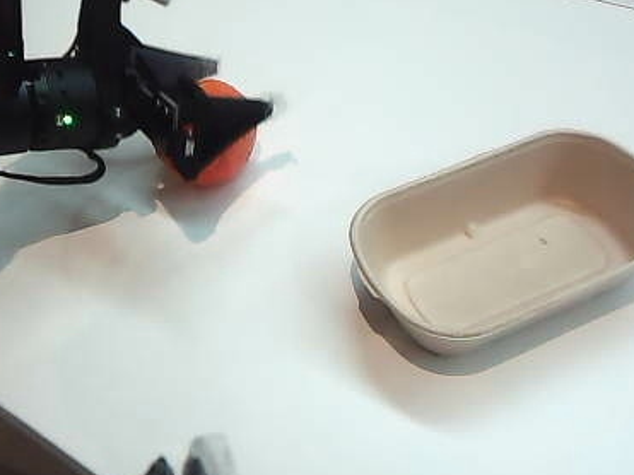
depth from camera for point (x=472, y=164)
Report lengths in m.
Approximately 0.497 m.
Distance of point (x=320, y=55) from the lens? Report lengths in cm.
I'd say 65.8 cm.
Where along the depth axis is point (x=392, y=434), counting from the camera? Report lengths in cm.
The camera is 43.7 cm from point (x=392, y=434).
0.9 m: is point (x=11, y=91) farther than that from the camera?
no
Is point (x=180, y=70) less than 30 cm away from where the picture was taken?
no
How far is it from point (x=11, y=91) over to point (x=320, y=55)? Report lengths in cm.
30.0 cm or so.
